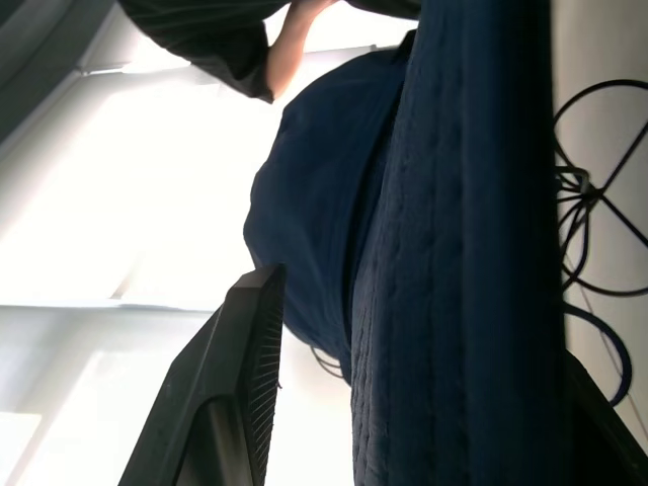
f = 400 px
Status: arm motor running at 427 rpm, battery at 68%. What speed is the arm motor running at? The arm motor is running at 427 rpm.
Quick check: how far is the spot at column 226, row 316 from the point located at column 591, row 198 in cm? approximately 29.9 centimetres
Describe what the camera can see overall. Dark blue fabric, part of it with rows of stitching, fills much of the view, with black gripper parts close to the camera. A person's arm in a dark sleeve is at the top, and a loose black cable lies on a pale surface at the right. The background is very bright and washed out.
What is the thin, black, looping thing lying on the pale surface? It looks like a loosely bundled cable.
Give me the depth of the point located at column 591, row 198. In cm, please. approximately 28.2 centimetres
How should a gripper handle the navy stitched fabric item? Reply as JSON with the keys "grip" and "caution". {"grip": "pinch a fold or edge of the fabric gently but firmly", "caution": "move slowly so the fabric does not snag or pull out of shape"}
